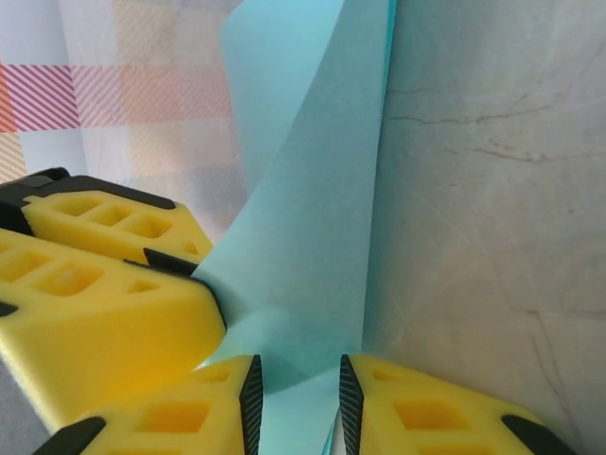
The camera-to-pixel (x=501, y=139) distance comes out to 0.06 m.
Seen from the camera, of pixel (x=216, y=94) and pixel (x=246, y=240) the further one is pixel (x=216, y=94).
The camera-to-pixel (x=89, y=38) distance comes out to 0.34 m.
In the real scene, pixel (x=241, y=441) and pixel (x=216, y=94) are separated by 0.12 m, point to point.
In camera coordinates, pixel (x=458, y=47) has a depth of 0.06 m.
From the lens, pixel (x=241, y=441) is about 0.07 m away.
